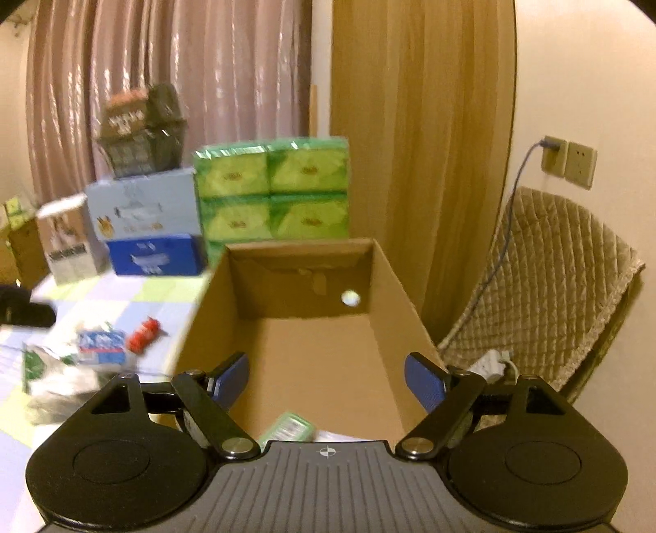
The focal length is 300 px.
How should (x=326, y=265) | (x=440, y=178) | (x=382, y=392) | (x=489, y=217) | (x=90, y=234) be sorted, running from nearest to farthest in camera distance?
(x=382, y=392) < (x=326, y=265) < (x=90, y=234) < (x=440, y=178) < (x=489, y=217)

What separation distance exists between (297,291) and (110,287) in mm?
435

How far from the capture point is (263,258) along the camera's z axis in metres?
0.420

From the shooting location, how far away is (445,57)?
21.68 inches

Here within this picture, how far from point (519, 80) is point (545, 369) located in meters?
0.728

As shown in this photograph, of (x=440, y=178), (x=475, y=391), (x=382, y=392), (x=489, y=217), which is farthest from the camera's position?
(x=489, y=217)

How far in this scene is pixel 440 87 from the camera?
1.949ft

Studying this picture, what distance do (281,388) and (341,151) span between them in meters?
0.362

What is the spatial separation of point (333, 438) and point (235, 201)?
39.9 cm

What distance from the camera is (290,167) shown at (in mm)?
471

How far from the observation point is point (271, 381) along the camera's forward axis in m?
0.371

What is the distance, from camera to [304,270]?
0.434 m

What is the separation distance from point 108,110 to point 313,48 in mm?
1066

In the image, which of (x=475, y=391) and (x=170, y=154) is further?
(x=170, y=154)

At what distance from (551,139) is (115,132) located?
3.050ft

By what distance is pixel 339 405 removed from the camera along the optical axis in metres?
0.343

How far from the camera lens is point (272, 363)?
39.9cm

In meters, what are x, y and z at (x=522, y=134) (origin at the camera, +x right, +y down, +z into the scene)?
(0.518, -0.396, 0.622)

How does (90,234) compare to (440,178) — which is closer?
(90,234)

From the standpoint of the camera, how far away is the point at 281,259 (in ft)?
1.387

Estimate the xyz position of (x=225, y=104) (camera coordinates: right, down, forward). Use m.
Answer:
(-0.498, -0.881, 1.262)

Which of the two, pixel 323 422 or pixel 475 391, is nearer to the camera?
pixel 475 391

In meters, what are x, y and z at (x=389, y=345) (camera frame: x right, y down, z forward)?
(0.077, 0.076, 0.366)
